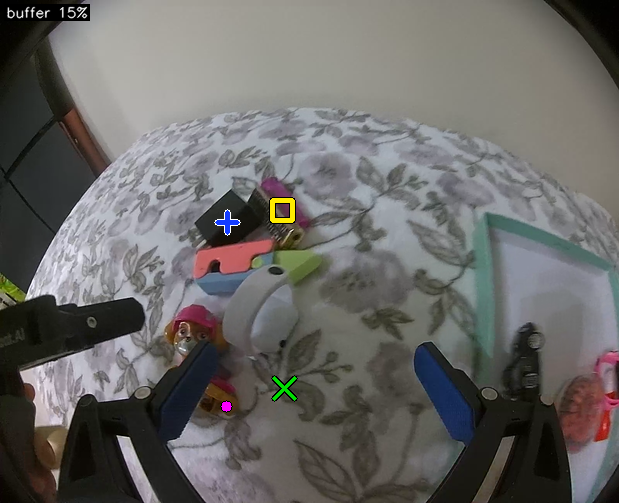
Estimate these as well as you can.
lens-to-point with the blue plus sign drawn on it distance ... 196mm.
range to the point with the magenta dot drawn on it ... 132mm.
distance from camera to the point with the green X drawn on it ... 147mm.
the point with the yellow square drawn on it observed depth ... 205mm.
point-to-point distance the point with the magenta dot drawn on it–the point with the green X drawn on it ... 42mm.
